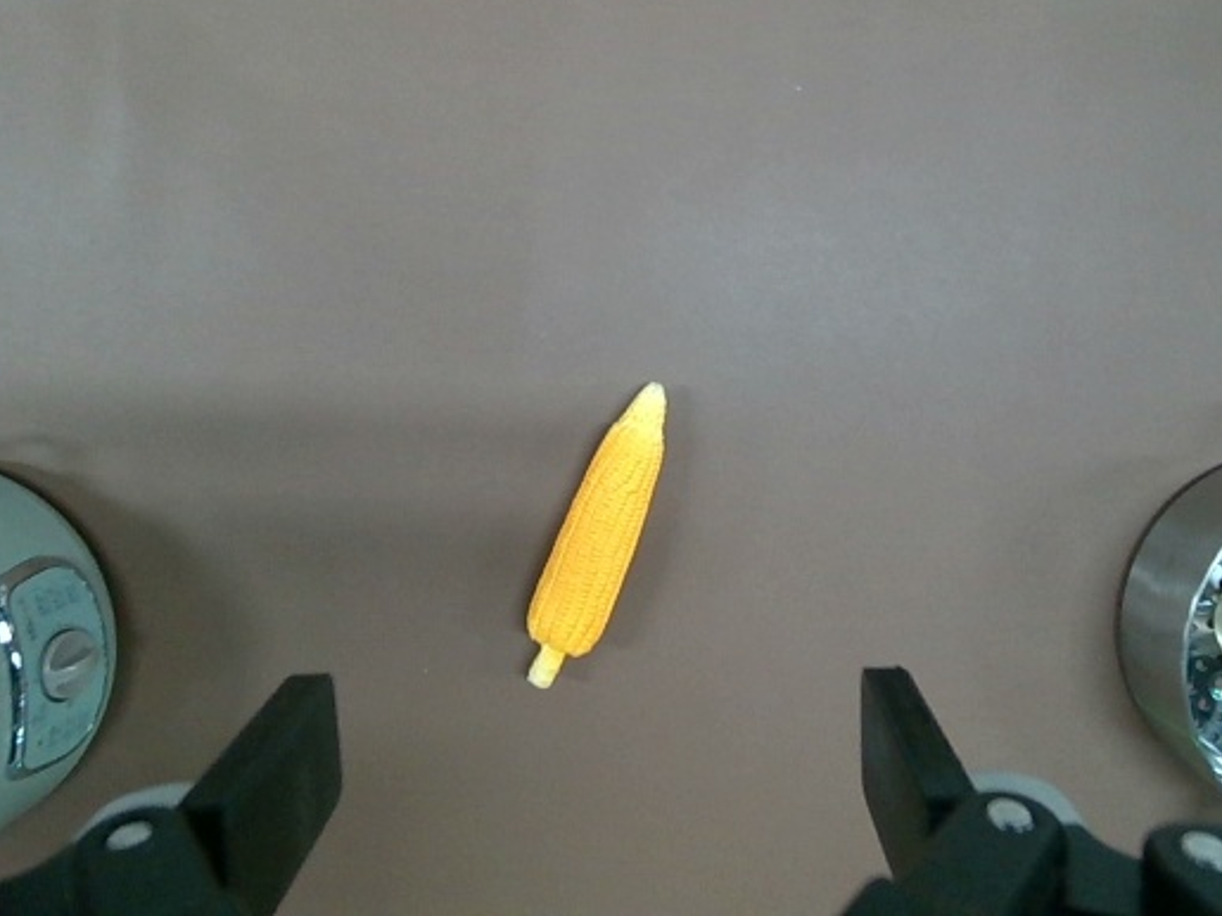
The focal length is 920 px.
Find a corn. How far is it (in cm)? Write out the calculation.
Pixel: (580, 577)
Opposite edges: (539, 686), (659, 387)
Size in the image = √((659 − 539)² + (686 − 387)²) = 322 px
True size ≈ 21.3 cm
Depth = focal length × true size / size in the image = 920 × 21.3 / 322 = 60.9 cm
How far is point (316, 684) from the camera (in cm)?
14.3
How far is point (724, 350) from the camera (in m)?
0.61
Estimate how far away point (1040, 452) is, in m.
0.61
